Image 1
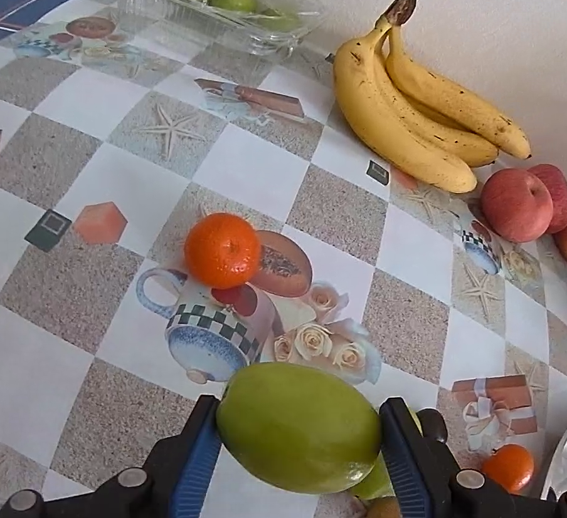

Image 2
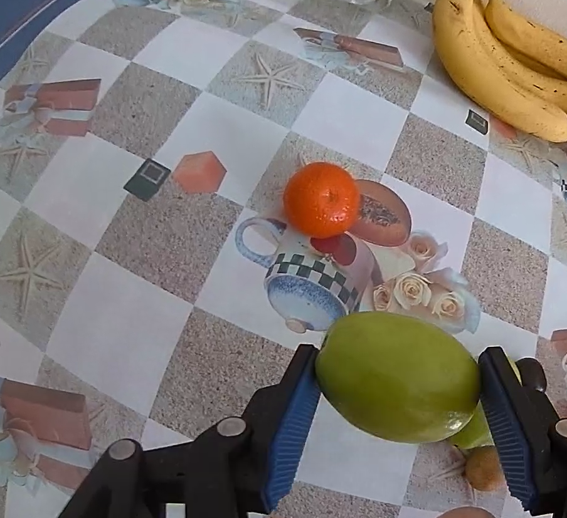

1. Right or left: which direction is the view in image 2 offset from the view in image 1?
left
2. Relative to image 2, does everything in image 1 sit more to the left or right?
left
